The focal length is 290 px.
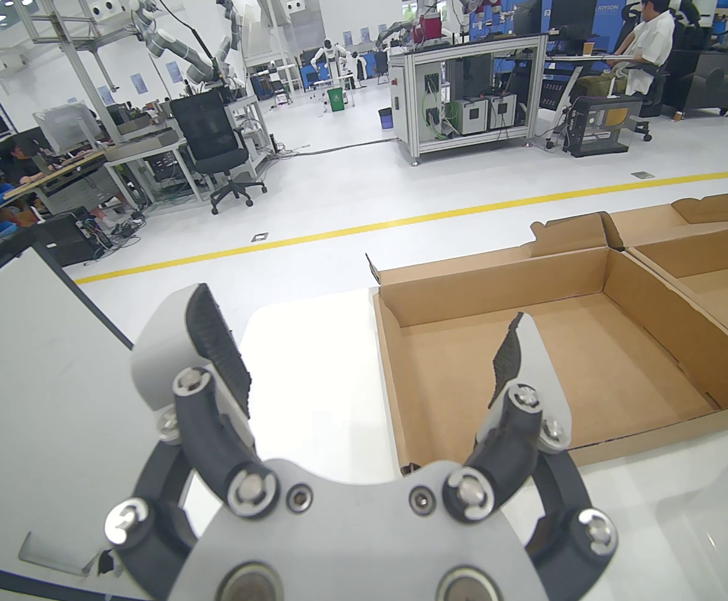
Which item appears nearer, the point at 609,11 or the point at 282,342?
the point at 282,342

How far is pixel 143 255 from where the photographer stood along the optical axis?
2516mm

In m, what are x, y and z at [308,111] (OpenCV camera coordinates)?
(-1.100, -3.707, 5.528)

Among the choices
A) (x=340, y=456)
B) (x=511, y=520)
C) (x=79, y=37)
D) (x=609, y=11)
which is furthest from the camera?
(x=79, y=37)

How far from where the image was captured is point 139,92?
342.8cm

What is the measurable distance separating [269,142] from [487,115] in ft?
9.436

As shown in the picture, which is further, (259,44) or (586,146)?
(259,44)

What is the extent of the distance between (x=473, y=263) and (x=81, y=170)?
434.4 centimetres

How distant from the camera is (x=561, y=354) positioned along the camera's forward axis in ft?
1.093

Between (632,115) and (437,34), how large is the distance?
6.329 ft

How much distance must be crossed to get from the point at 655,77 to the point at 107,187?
19.460ft

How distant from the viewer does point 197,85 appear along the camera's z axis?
10.027 ft

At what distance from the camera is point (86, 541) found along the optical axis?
38.2 cm

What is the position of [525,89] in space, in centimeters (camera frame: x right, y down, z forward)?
(164.0, -214.6, 280.6)

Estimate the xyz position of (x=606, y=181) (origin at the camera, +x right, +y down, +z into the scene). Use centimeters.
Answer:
(188.1, -92.2, 214.3)

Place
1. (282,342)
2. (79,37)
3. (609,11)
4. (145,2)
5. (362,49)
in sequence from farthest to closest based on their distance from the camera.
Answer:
1. (362,49)
2. (79,37)
3. (145,2)
4. (609,11)
5. (282,342)

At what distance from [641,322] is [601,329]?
0.155 feet

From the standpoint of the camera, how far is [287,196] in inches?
114.17

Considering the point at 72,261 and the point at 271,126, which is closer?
the point at 72,261

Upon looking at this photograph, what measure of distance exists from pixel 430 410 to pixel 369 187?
104.73 inches

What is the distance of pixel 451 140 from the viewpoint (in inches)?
113.71

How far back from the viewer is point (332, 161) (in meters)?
3.437

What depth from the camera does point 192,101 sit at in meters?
2.574
